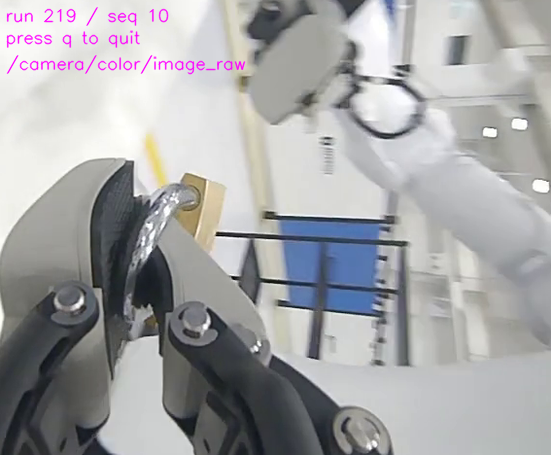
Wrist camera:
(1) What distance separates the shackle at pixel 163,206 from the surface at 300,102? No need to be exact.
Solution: 15 cm
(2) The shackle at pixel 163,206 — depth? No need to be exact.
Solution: 12 cm
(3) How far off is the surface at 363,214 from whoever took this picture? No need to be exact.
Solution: 432 cm
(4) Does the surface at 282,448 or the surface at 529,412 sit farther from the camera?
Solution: The surface at 529,412
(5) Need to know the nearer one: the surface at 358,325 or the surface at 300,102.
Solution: The surface at 300,102
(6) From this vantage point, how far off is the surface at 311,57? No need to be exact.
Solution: 25 cm
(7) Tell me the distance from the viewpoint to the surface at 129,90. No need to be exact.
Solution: 47 cm
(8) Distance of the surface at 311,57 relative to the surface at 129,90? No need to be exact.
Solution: 28 cm
